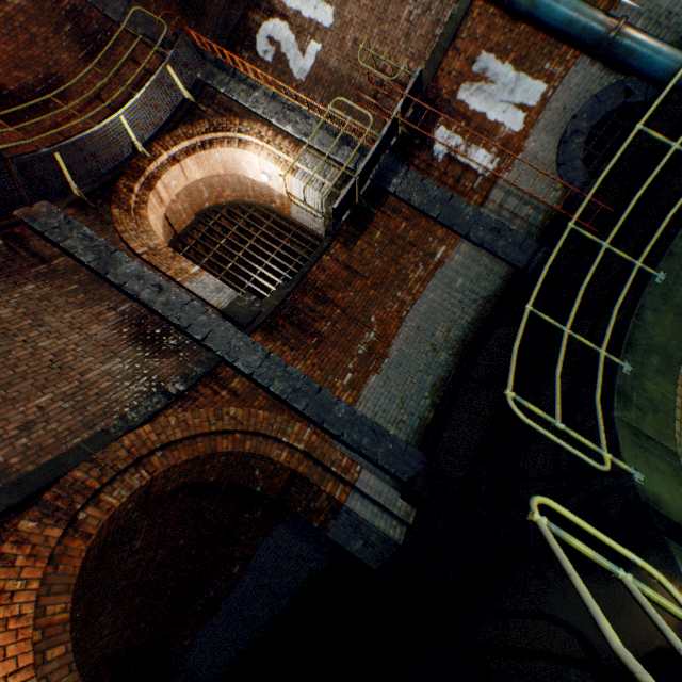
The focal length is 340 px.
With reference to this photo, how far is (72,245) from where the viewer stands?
6.67 m

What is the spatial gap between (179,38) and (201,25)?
5.37 feet

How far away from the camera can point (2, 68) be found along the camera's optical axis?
25.9 ft

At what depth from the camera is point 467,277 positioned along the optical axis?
794cm

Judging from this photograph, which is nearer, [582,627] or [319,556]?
[582,627]

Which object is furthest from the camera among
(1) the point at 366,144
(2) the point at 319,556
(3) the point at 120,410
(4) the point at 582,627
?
(1) the point at 366,144

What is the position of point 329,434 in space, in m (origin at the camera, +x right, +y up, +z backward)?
(-0.20, -1.67, -6.09)

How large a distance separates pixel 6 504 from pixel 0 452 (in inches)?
31.4

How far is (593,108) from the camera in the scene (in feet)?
22.5

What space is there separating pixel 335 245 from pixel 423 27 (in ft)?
16.5

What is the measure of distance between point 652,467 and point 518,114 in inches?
295

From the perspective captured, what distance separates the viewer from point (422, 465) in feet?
20.1

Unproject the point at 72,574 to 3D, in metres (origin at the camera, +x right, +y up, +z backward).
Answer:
(-2.71, -2.37, -3.45)

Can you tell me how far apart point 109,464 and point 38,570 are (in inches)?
50.2

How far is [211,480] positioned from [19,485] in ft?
8.13

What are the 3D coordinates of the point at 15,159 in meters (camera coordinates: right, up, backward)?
(-5.94, 3.31, -6.22)

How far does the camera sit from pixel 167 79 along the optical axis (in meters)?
7.91

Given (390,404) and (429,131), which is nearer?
(390,404)

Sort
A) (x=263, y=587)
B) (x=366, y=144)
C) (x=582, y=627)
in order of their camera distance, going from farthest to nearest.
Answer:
(x=263, y=587) > (x=366, y=144) > (x=582, y=627)

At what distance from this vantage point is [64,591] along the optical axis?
3.31m

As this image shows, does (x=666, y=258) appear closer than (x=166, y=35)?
Yes

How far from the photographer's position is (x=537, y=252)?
7.62 metres

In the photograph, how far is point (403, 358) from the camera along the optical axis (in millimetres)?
7383
